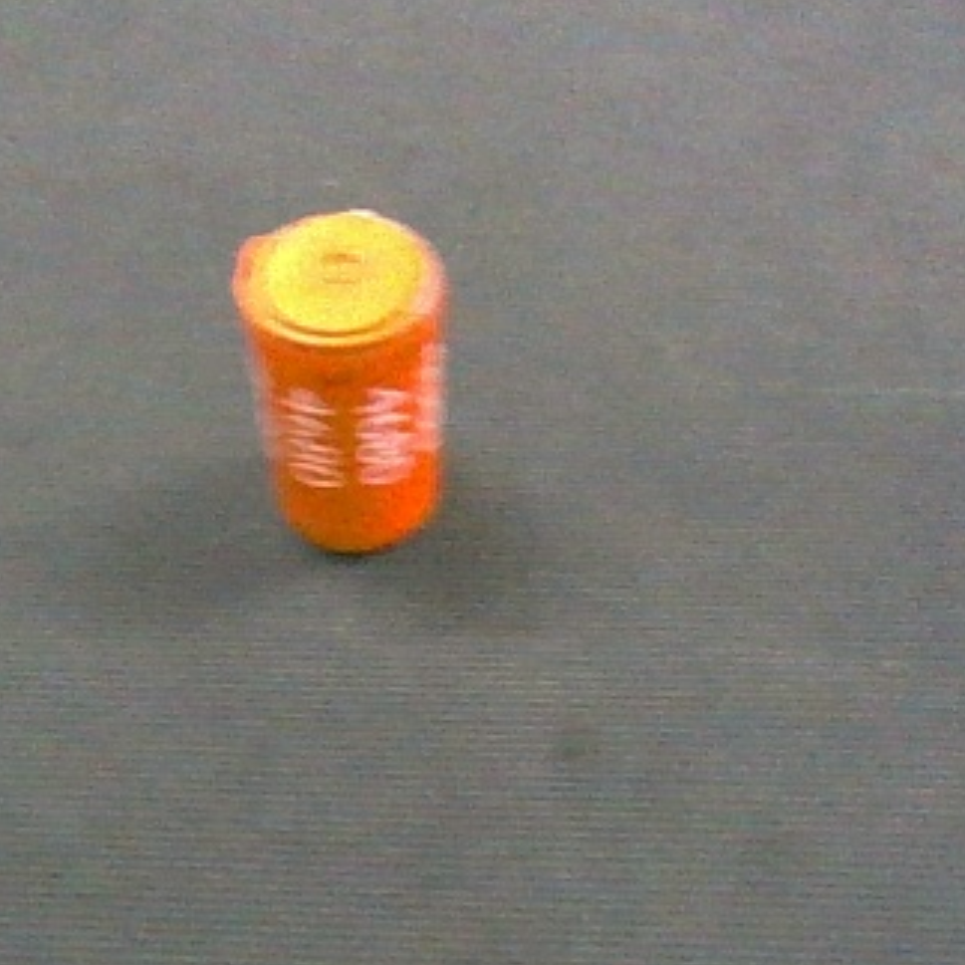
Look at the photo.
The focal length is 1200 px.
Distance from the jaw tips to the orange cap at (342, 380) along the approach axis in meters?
0.17 meters

